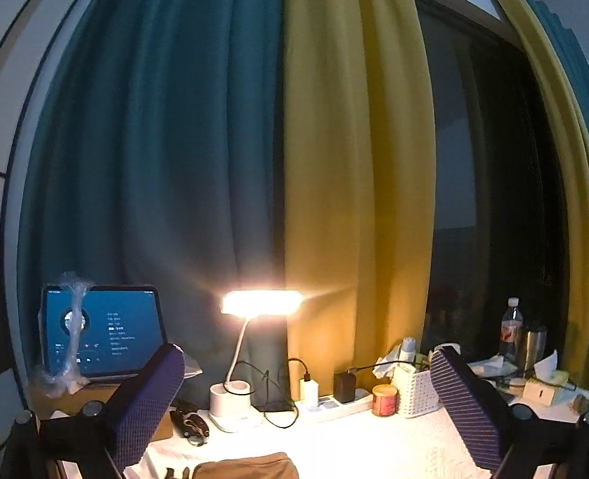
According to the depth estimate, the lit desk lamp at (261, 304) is 45.9 centimeters from the camera.
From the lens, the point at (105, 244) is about 51.4 centimeters away.
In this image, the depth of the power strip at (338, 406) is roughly 55.1 centimeters.
